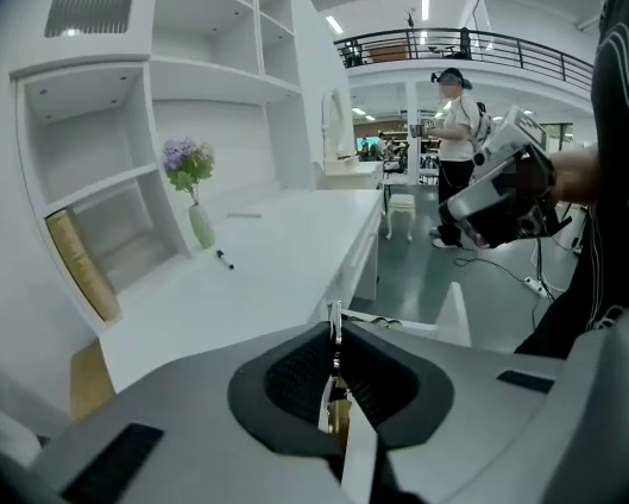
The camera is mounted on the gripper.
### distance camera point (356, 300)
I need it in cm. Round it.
roughly 129 centimetres

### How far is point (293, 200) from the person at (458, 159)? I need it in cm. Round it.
roughly 135 centimetres

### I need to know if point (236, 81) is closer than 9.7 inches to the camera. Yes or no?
no

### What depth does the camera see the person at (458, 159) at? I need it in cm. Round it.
roughly 106 centimetres

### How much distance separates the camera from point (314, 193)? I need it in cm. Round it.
roughly 90 centimetres

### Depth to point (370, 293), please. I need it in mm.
roughly 1228 millimetres

